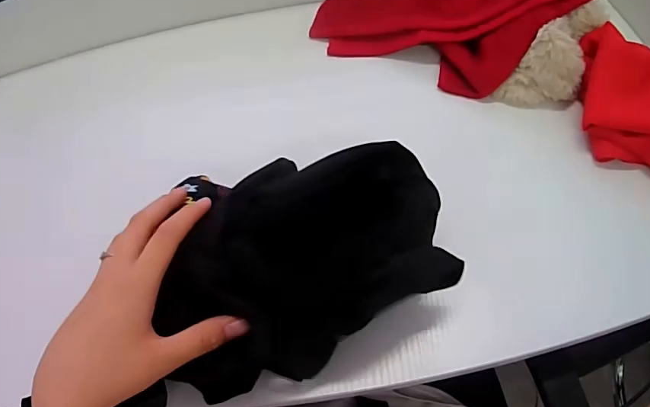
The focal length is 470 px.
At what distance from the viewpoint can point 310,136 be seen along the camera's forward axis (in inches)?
19.54

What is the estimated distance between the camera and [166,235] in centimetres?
29.2

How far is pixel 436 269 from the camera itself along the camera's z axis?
0.329 meters

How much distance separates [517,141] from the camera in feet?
1.548

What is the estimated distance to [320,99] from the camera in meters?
0.515

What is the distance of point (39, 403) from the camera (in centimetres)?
23.0

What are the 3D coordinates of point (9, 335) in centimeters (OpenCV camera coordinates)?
(-34.2, 14.5, 41.2)

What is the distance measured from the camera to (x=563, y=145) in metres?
0.468

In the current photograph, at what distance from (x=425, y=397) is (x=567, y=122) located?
0.344 m

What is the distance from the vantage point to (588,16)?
0.458m

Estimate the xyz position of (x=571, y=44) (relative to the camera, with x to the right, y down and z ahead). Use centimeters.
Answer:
(27.0, -17.2, 43.9)

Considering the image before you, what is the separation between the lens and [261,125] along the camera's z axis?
0.508 meters

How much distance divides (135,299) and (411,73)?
1.284ft

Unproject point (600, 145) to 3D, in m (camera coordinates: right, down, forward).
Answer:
(0.300, -0.063, 0.443)
